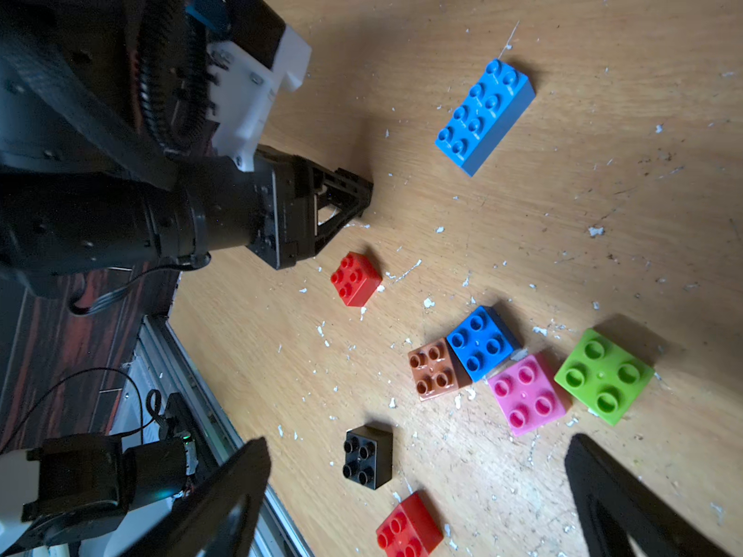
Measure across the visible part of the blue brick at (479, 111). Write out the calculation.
Actual span ≈ 3.5 cm
Opposite edges: (465, 100), (506, 132)
Apparent span = √((506 - 465)² + (132 - 100)²) = 52 px
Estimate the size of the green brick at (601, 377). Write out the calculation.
Actual span ≈ 3.1 cm
Opposite edges: (583, 403), (622, 349)
Apparent span = √((622 - 583)² + (403 - 349)²) = 67 px
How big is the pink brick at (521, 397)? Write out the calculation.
Actual span ≈ 3.1 cm
Opposite edges: (501, 408), (552, 382)
Apparent span = √((552 - 501)² + (408 - 382)²) = 57 px
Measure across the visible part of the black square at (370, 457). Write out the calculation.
Actual span ≈ 3.6 cm
Opposite edges: (345, 456), (391, 458)
Apparent span = √((391 - 345)² + (458 - 456)²) = 46 px
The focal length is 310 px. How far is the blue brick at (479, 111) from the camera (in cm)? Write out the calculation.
Depth = focal length · actual span / apparent span = 310 · 3.5 / 52 = 20.9 cm
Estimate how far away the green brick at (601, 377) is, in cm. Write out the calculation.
Depth = focal length · actual span / apparent span = 310 · 3.1 / 67 = 14.3 cm
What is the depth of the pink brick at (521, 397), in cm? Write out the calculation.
Depth = focal length · actual span / apparent span = 310 · 3.1 / 57 = 16.9 cm
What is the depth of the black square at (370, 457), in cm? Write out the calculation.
Depth = focal length · actual span / apparent span = 310 · 3.6 / 46 = 24.3 cm
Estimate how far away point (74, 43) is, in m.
0.110
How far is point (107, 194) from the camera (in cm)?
14.9
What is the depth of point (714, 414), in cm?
14.1
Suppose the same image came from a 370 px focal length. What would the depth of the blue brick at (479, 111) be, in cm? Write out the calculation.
Depth = focal length · actual span / apparent span = 370 · 3.5 / 52 = 24.9 cm
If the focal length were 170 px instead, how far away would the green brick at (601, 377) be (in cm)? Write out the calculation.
Depth = focal length · actual span / apparent span = 170 · 3.1 / 67 = 7.9 cm
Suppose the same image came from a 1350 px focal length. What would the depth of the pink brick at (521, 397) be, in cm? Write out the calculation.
Depth = focal length · actual span / apparent span = 1350 · 3.1 / 57 = 73.4 cm
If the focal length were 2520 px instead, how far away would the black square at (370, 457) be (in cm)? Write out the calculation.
Depth = focal length · actual span / apparent span = 2520 · 3.6 / 46 = 197.2 cm
